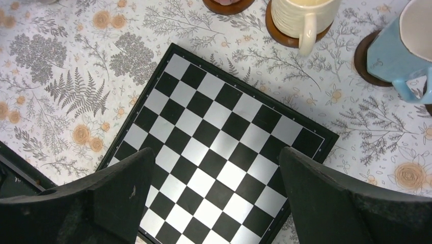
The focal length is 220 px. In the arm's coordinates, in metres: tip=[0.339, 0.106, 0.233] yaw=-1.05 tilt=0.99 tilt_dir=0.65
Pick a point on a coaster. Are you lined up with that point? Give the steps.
Coaster: at (362, 58)
Going straight down, the gripper lands at: (244, 149)
Gap right in the picture ≈ 0.186 m
Gap up in the picture ≈ 0.139 m
Picture right, in the arm's axes = (cos(yaw), sin(yaw)) = (cos(-1.05), sin(-1.05)) = (0.498, -0.867)
Picture up, in the arm's axes = (-sin(yaw), cos(yaw)) = (0.867, 0.498)
Move = gap right × picture right + gap up × picture up = 0.186 × (0.498, -0.867) + 0.139 × (0.867, 0.498) = (0.213, -0.092) m
Goal = tip + move = (0.339, 0.106) + (0.213, -0.092) = (0.552, 0.014) m
Distance to move = √(0.213² + (-0.092)²) = 0.232 m
Lined up (within 0.02 m)? 0.232 ≥ 0.02, so no
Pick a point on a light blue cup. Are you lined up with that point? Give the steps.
Light blue cup: at (395, 45)
Going straight down, the gripper lands at: (244, 149)
Gap right in the picture ≈ 0.183 m
Gap up in the picture ≈ 0.118 m
Picture right, in the arm's axes = (cos(yaw), sin(yaw)) = (cos(-1.05), sin(-1.05)) = (0.498, -0.867)
Picture up, in the arm's axes = (-sin(yaw), cos(yaw)) = (0.867, 0.498)
Move = gap right × picture right + gap up × picture up = 0.183 × (0.498, -0.867) + 0.118 × (0.867, 0.498) = (0.193, -0.100) m
Goal = tip + move = (0.339, 0.106) + (0.193, -0.100) = (0.532, 0.006) m
Distance to move = √(0.193² + (-0.100)²) = 0.217 m
Lined up (within 0.02 m)? 0.217 ≥ 0.02, so no
